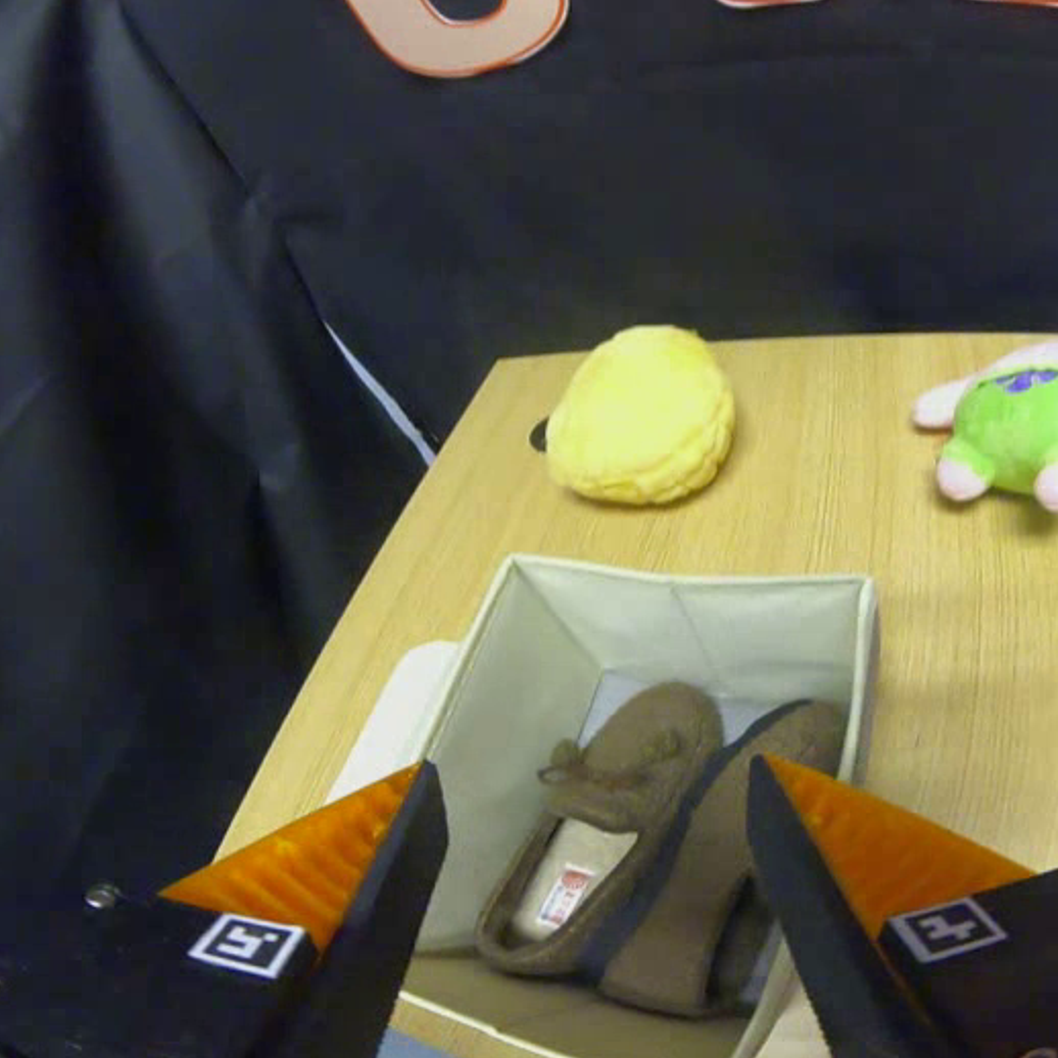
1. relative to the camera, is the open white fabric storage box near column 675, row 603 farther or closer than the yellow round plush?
closer
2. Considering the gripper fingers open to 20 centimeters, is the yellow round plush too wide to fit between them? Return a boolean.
false
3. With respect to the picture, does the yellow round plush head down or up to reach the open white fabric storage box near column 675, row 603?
down
